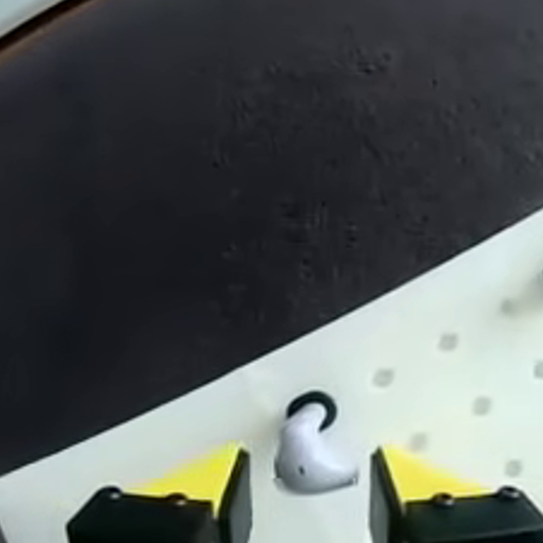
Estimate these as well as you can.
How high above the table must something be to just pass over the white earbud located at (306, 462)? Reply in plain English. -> Its top is 0.040 m up.
